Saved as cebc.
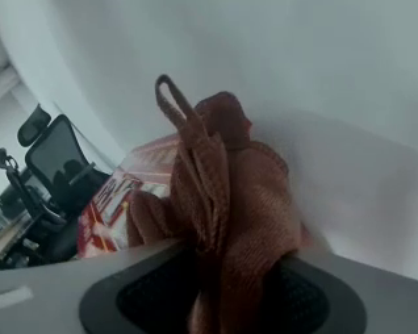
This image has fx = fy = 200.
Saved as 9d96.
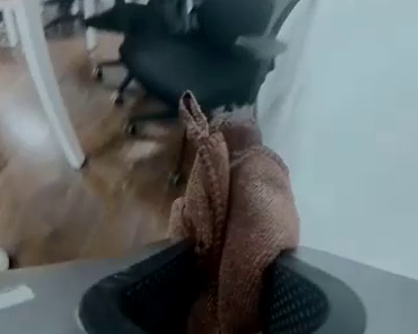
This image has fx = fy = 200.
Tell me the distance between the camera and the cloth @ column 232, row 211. Roughly 3.9 inches
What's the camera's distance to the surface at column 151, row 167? Roughly 33.8 inches
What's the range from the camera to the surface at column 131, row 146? Roughly 35.1 inches
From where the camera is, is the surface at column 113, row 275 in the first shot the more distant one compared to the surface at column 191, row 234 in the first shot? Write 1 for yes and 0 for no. 0
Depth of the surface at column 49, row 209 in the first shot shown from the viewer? Roughly 49.6 inches
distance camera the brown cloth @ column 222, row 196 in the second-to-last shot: Roughly 3.9 inches
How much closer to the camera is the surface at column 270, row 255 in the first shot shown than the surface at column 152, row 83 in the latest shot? 19.8 inches
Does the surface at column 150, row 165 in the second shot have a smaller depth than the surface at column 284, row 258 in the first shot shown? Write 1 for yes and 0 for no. 0
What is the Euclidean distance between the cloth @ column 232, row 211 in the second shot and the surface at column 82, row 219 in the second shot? Roughly 30.1 inches
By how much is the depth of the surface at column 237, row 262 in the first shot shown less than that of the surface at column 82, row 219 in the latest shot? 22.9 inches
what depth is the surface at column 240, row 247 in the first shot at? Roughly 3.6 inches
